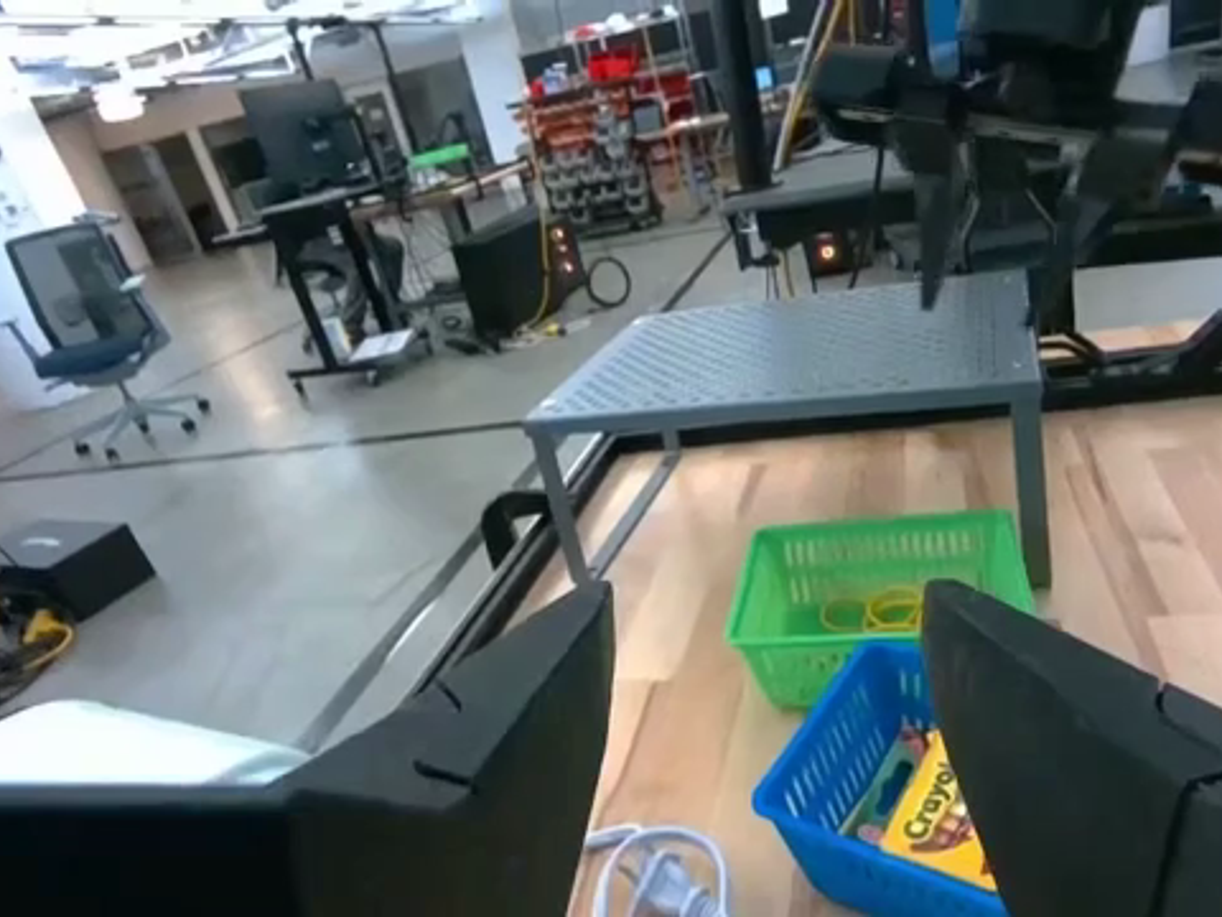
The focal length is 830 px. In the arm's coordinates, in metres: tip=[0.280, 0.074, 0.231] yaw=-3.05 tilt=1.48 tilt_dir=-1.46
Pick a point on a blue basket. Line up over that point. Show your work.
Blue basket: pixel (818, 780)
Where the gripper would land: below the image
Error right in the image: about -0.007 m
Error up in the image: about 0.169 m
Image right, in the arm's axes = (cos(yaw), sin(yaw)) = (cos(-3.05), sin(-3.05)) = (-0.996, -0.091)
Image up, in the arm's axes = (-sin(yaw), cos(yaw)) = (0.091, -0.996)
Move = error right * image right + error up * image up = -0.007 * (-0.996, -0.091) + 0.169 * (0.091, -0.996) = (0.022, -0.168) m
Goal = tip + move = (0.280, 0.074) + (0.022, -0.168) = (0.302, -0.094) m
Length of the move = sqrt(0.022^2 + (-0.168)^2) = 0.169 m
Lined up to begin with (within 0.02 m)? 0.169 >= 0.02, so no
